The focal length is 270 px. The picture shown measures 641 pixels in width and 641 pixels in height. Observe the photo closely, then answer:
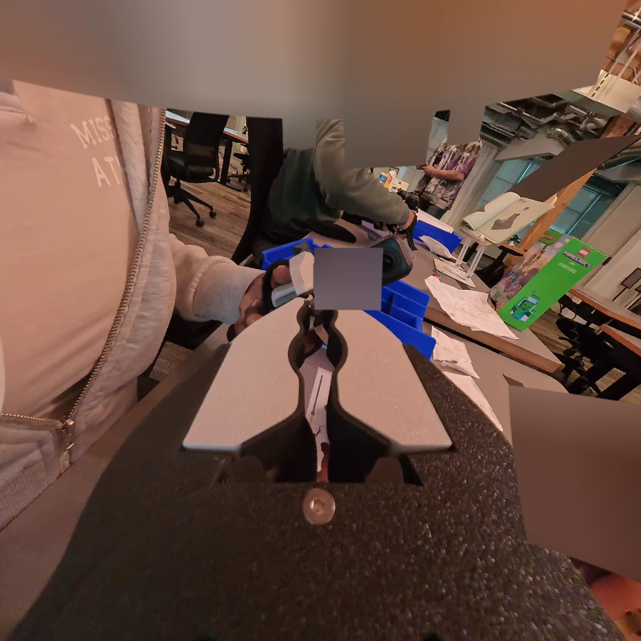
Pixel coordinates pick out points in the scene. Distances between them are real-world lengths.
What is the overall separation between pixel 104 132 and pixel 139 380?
258 millimetres

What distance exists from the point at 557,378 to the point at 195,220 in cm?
353.7

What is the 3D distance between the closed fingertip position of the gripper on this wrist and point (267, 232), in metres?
0.92

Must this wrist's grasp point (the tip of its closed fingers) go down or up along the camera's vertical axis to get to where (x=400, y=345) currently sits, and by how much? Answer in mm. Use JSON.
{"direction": "down", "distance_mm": 19}

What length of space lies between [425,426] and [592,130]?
6692 mm

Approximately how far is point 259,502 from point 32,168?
0.19m

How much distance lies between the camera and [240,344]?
0.309 feet

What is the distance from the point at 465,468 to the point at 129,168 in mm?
250

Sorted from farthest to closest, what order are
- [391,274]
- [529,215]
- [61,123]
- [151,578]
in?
[529,215]
[391,274]
[61,123]
[151,578]

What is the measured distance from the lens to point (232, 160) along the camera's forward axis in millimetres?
4547

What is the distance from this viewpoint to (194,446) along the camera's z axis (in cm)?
6.3

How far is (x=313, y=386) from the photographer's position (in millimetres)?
369

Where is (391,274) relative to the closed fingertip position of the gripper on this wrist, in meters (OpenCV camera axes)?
(0.072, -0.035, 0.124)

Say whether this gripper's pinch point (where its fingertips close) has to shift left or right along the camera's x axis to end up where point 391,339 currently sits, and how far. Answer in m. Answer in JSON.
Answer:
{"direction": "right", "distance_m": 0.027}

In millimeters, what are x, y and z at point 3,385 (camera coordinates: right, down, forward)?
(-156, 32, 133)

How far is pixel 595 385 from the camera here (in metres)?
2.10

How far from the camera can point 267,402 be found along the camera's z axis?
0.241ft

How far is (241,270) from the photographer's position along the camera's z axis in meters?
0.32

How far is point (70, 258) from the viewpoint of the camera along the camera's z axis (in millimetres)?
154

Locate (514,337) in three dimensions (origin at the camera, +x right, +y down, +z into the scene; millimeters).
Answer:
(516, 45, 713)

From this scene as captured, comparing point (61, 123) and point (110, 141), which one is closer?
point (61, 123)

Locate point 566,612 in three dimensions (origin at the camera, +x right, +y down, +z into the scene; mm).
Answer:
(37, 44, 41)

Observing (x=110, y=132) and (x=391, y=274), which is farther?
(x=391, y=274)

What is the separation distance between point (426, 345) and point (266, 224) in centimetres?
81.7

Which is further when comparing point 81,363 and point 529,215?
point 529,215

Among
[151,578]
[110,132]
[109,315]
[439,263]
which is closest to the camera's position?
[151,578]

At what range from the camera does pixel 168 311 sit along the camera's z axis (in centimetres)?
28.3
